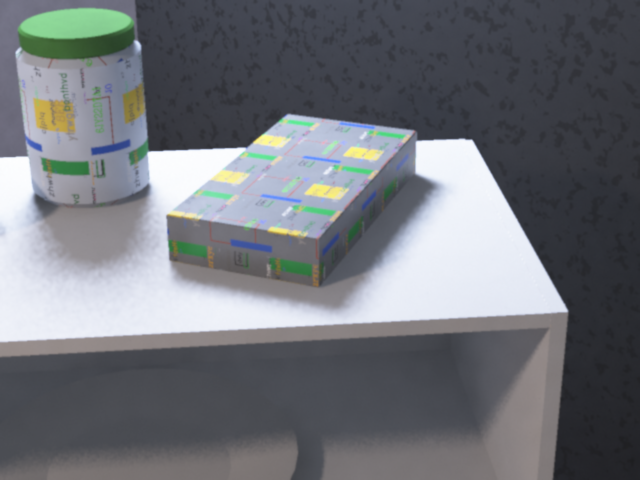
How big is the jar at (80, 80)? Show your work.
True size ≈ 14.5 cm
Edge pixels: (75, 9), (89, 207)
Size in pixels = √((89 − 75)² + (207 − 9)²) = 198 px
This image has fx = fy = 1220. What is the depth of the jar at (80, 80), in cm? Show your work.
Depth = focal length × true size ÷ size in pixels = 1220 × 14.5 ÷ 198 = 89.3 cm
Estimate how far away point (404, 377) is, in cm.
104.5
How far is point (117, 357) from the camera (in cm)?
106.0
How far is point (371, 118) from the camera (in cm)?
131.7
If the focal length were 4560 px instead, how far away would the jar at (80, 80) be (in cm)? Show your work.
Depth = focal length × true size ÷ size in pixels = 4560 × 14.5 ÷ 198 = 333.9 cm
